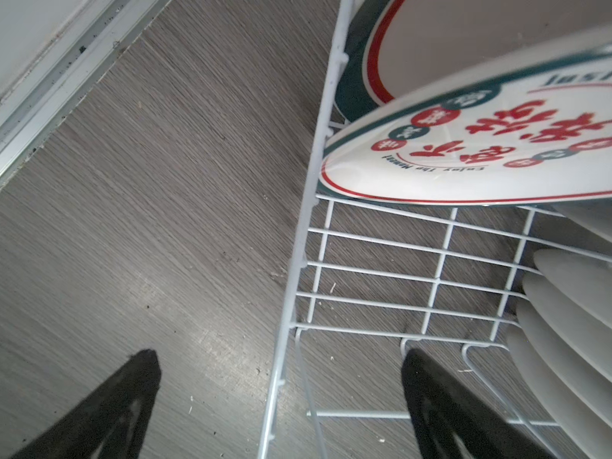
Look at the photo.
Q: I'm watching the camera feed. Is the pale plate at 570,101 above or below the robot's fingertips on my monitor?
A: Above
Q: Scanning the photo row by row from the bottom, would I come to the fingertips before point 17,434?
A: Nope
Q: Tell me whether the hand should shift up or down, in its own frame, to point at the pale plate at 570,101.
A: Up
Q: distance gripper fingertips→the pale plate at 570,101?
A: 4.9in
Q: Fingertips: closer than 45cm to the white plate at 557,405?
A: Yep
